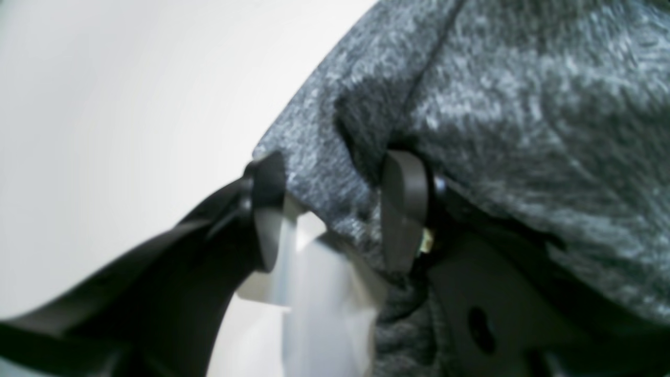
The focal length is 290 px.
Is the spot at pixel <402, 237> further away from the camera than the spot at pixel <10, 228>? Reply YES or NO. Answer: NO.
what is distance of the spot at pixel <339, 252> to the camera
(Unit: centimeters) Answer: 12.2 cm.
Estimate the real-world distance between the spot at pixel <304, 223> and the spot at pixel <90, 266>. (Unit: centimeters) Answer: 11.0 cm.
